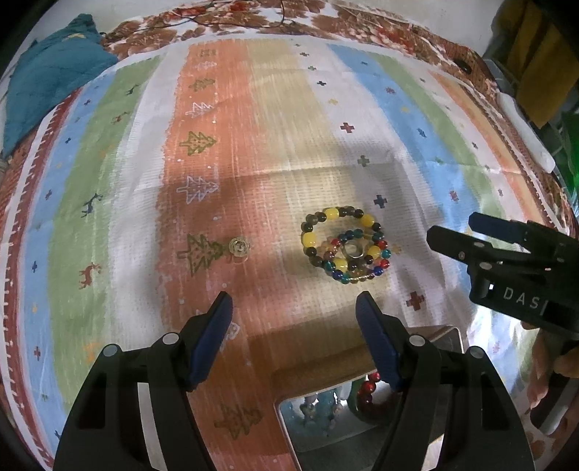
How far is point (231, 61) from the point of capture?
0.304 metres

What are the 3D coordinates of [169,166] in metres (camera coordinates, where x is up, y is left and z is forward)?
(0.075, 0.131, 0.212)

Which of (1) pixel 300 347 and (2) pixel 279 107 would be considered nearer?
(1) pixel 300 347

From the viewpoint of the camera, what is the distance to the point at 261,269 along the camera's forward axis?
18.8 centimetres

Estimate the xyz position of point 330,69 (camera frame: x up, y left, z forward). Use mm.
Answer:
(308, -73, 328)

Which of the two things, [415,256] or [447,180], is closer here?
[415,256]

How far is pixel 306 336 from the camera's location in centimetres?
17.2

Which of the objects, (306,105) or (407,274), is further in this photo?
(306,105)

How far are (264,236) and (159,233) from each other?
0.100 metres

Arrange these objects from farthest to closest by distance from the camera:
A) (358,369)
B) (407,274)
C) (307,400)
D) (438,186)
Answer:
1. (438,186)
2. (407,274)
3. (307,400)
4. (358,369)

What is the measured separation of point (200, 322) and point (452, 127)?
51.4 centimetres

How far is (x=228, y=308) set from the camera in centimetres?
11.2

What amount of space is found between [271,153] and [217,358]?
0.209 m

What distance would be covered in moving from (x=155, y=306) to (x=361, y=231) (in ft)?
0.666

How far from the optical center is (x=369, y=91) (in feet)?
1.031

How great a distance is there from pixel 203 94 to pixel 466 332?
1.500ft

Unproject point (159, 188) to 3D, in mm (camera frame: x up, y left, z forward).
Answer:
(49, 134, 201)

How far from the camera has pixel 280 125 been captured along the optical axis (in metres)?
0.255

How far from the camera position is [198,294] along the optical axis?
17.0cm

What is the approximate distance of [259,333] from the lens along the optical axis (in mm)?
167

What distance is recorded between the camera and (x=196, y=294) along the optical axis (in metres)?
0.169

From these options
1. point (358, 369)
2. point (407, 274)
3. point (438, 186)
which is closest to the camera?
point (358, 369)

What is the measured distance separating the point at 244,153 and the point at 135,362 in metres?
0.220
